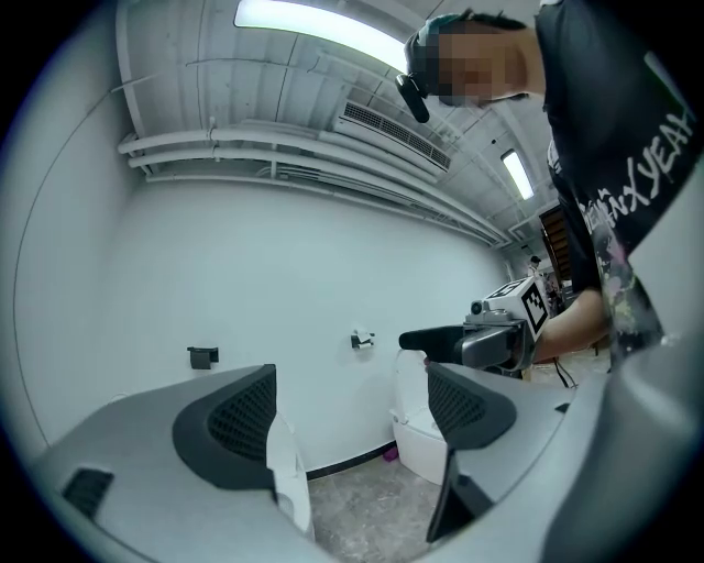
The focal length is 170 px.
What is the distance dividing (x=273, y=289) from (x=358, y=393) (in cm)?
103.7

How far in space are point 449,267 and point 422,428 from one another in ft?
6.638

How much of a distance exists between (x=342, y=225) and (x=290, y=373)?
1379 millimetres

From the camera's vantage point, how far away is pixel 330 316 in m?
1.283

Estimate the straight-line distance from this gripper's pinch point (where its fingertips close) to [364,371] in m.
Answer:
1.325

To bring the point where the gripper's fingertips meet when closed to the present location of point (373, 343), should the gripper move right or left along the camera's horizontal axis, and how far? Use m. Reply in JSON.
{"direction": "right", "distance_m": 0.159}

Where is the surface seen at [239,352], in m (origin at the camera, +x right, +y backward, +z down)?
(-0.758, -0.934, 0.472)

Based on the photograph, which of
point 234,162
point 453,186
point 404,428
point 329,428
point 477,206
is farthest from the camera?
point 477,206

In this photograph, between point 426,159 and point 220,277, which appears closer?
point 220,277

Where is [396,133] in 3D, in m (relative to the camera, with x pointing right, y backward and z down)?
(0.388, -1.145, -1.314)

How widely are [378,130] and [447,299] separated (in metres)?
1.998

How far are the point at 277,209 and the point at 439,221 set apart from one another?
218.8 centimetres

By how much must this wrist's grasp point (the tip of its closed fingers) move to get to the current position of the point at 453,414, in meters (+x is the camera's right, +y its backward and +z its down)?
(0.039, 0.053, 0.008)

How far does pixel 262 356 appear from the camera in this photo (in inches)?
38.96

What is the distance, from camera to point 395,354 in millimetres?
1408

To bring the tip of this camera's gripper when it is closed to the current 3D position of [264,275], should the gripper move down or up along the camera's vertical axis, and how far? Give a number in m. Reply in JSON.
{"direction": "up", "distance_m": 0.104}

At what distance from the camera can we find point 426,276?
1903 millimetres

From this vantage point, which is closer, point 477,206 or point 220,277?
point 220,277

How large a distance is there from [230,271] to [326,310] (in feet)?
2.596

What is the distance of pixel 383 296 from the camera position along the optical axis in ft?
5.086

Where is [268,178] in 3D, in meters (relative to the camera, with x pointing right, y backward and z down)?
(-0.793, -1.326, -0.985)

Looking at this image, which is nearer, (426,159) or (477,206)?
(426,159)

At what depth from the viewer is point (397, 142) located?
1.201 metres

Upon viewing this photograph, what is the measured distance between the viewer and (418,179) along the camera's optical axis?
155.4 centimetres

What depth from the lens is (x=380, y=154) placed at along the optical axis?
4.290 ft

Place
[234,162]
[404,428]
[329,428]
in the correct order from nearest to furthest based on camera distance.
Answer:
[404,428] < [329,428] < [234,162]

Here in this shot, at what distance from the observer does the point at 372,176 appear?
1.482m
